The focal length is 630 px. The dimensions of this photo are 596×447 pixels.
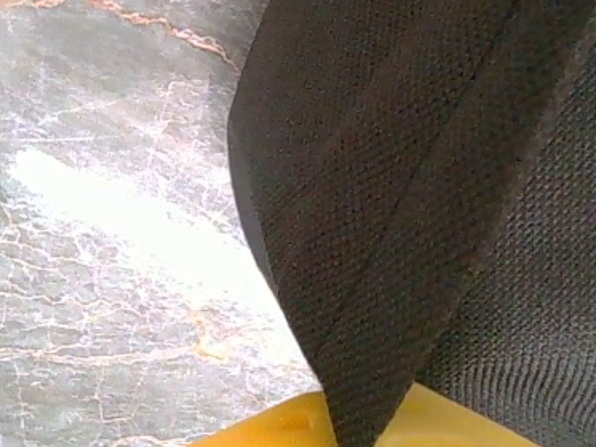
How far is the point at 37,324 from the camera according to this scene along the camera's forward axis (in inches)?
8.27

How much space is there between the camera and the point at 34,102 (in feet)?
0.58

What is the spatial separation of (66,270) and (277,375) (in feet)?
0.28

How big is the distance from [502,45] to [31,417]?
0.698 feet

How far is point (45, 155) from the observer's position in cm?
18.4

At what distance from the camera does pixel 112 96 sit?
180 millimetres

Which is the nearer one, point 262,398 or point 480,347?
point 480,347

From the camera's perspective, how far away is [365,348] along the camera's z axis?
0.07 m

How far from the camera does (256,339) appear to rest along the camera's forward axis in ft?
0.76

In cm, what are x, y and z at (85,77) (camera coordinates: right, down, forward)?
(-5.9, -4.1, 17.6)

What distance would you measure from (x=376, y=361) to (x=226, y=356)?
166 mm

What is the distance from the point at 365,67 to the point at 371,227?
0.102 ft

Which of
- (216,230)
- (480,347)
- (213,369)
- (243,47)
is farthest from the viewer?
(213,369)

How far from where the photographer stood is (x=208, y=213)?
204 mm

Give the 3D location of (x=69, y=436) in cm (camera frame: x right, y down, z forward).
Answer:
(-8.1, 7.6, 23.4)

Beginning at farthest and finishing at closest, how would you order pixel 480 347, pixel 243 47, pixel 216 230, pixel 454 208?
pixel 216 230 → pixel 243 47 → pixel 480 347 → pixel 454 208

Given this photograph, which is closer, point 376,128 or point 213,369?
point 376,128

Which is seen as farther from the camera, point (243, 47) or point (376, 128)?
point (243, 47)

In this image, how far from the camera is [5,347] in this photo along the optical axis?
21.2cm

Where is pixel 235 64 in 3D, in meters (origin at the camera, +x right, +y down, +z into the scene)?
(-0.018, -0.047, 0.183)

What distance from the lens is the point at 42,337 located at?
213mm

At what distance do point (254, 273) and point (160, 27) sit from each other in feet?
0.29
